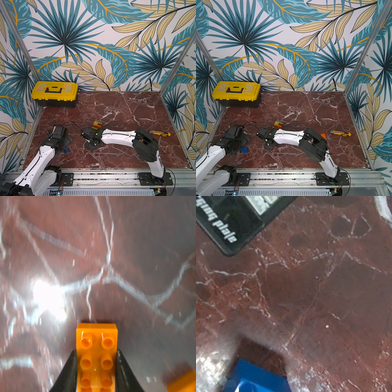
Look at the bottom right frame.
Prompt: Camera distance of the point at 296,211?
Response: 12.7 centimeters

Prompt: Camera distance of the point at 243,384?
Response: 12.1 centimeters

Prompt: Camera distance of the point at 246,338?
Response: 13.6 centimeters

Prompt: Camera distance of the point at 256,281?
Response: 13.1 centimeters

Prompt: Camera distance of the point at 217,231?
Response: 10.2 centimeters

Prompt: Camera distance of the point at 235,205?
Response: 10.1 centimeters

